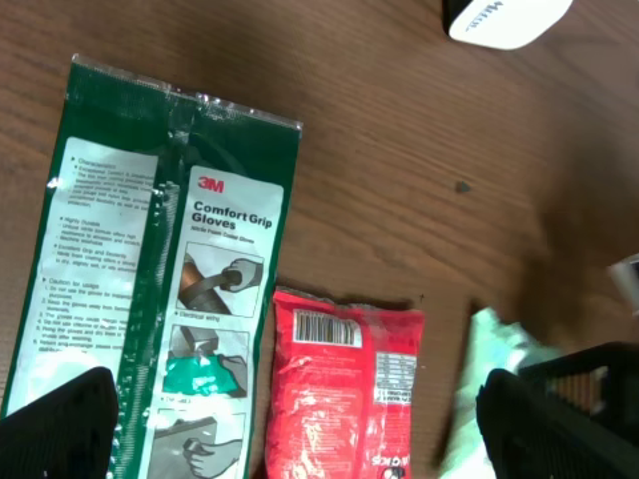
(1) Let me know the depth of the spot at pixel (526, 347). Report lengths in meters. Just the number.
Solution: 0.364
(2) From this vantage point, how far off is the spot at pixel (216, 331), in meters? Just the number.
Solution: 0.249
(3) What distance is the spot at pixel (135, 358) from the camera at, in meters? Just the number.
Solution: 0.232
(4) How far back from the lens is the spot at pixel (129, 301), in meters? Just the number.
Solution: 0.233
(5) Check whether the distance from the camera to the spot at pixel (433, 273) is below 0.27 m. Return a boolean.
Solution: false
